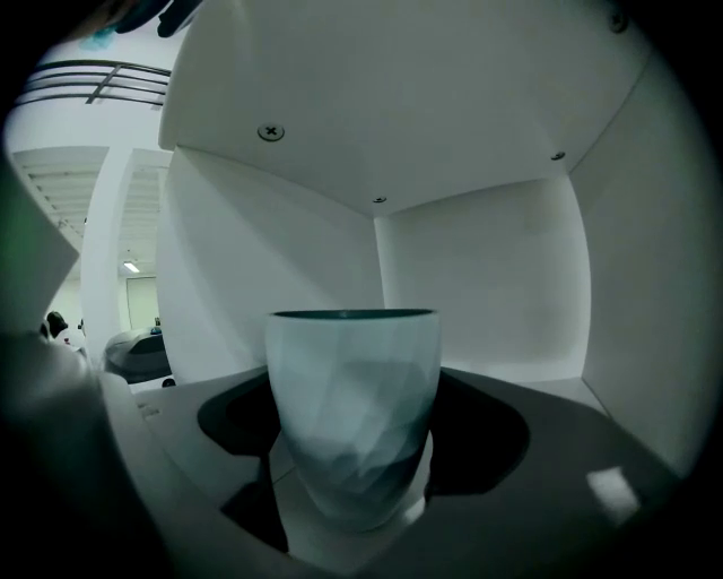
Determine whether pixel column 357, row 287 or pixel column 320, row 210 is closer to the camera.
pixel column 320, row 210

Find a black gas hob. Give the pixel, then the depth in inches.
No black gas hob in view, so I can't say.

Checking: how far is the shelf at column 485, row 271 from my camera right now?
6.6in

